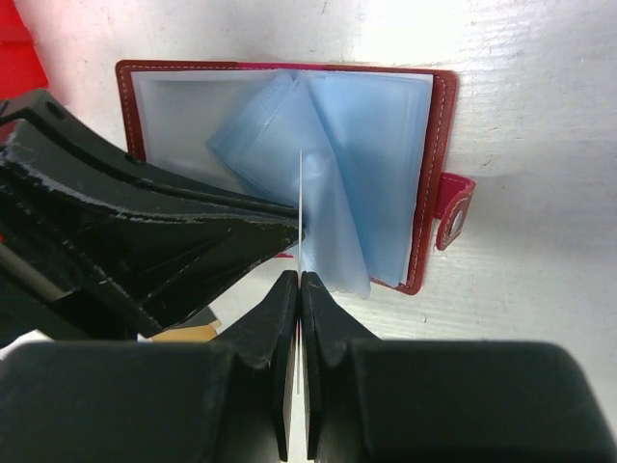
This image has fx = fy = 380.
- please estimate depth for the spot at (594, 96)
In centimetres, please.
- approximately 13.1 cm
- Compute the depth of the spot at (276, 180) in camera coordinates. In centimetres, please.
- approximately 18.4 cm
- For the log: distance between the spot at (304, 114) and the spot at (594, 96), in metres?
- approximately 0.110 m
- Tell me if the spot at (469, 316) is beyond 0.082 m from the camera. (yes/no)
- yes
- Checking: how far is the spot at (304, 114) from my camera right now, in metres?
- approximately 0.173 m
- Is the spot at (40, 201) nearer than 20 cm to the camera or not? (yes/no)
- yes
